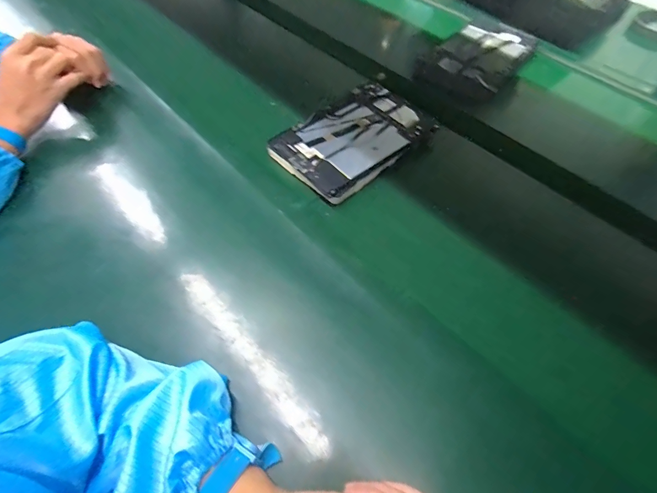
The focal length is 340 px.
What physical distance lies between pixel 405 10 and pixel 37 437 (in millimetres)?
1485

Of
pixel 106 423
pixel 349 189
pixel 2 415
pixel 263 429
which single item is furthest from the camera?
pixel 349 189

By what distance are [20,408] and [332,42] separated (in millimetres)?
1416

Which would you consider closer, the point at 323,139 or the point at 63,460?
the point at 63,460

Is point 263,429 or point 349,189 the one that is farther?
point 349,189

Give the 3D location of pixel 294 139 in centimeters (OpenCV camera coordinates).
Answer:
(-5.4, -16.7, 53.5)

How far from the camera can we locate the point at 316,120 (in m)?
0.573

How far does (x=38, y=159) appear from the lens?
0.541m

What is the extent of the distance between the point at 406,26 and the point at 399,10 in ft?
0.194

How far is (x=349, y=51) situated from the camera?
4.403 feet

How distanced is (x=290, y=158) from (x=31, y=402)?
1.281 feet

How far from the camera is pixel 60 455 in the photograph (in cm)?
24.6

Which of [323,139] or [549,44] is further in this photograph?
[549,44]

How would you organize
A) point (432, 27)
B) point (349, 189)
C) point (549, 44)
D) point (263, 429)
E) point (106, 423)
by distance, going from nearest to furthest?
point (106, 423), point (263, 429), point (349, 189), point (549, 44), point (432, 27)

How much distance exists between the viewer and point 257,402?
0.349 metres

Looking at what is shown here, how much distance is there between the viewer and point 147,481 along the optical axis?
261 mm

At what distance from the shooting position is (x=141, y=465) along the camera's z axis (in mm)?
262

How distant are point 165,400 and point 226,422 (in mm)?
58

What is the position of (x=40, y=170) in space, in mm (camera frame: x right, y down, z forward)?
(-449, -118, 534)

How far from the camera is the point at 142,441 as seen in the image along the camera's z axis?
26.9cm

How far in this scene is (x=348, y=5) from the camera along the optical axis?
1.318 meters

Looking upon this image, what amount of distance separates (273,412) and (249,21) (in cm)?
182.2

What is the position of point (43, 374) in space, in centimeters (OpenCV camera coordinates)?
(-22.5, 10.1, 27.0)
